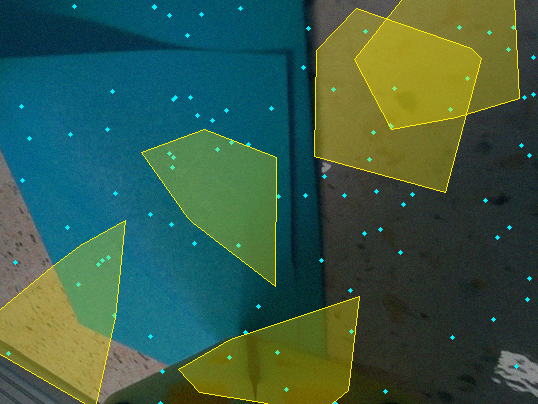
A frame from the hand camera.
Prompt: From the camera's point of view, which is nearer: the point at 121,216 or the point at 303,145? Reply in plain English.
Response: Of the point at 121,216 and the point at 303,145, the one in front from the camera's view is the point at 303,145.

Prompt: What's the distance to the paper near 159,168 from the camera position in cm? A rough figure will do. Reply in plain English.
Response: The paper near 159,168 has a depth from the camera of 8 cm.

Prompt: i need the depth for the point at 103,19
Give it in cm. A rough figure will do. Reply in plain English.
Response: The point at 103,19 sits 7 cm from the camera.

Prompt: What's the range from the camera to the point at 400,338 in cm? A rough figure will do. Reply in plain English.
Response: The range from the camera to the point at 400,338 is 7 cm.

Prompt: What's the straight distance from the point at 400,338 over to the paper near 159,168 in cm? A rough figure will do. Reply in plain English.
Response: The point at 400,338 and the paper near 159,168 are 5 cm apart.

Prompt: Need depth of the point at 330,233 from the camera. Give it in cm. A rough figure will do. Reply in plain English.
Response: The estimated depth of the point at 330,233 from the camera is 7 cm.

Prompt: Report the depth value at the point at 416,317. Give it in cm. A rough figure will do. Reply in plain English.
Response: The distance from the camera to the point at 416,317 comes out to 7 cm.

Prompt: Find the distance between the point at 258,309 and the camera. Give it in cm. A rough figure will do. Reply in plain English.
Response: The point at 258,309 sits 8 cm from the camera.

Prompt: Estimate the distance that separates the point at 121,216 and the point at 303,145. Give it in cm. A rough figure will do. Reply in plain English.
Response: Straight-line distance, the point at 121,216 to the point at 303,145: 5 cm.

